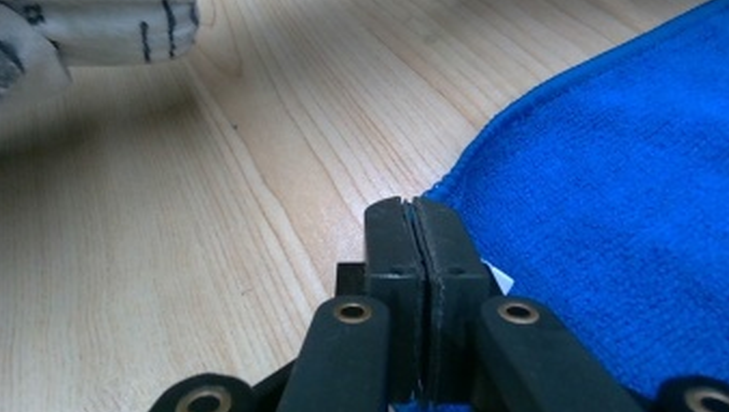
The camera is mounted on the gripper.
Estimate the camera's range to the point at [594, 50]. The depth is 168 mm.
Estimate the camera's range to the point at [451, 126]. The depth is 157 mm.
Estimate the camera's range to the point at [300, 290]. The depth is 131 mm.
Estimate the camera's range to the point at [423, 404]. The depth is 82 mm.
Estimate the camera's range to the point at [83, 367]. The depth is 127 mm.
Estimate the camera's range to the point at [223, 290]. The depth is 135 mm.
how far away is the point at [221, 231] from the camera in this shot The point at [221, 231] sits about 146 mm away.
